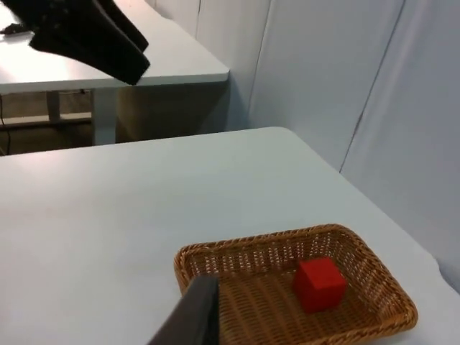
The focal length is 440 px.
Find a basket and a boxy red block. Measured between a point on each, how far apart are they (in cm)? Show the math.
Basket: pixel (254, 267), depth ≈ 64.8 cm
Boxy red block: pixel (318, 284), depth ≈ 58.3 cm
Gap in the image plane ≈ 8.1 cm
Depth gap = 64.8 − 58.3 = 6.5 cm
Straight-line distance = √(gap in the image plane² + depth gap²) = √(8.1² + 6.5²) = 10.4 cm
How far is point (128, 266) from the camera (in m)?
0.640
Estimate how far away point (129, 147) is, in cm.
89.3
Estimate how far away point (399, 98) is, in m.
0.785
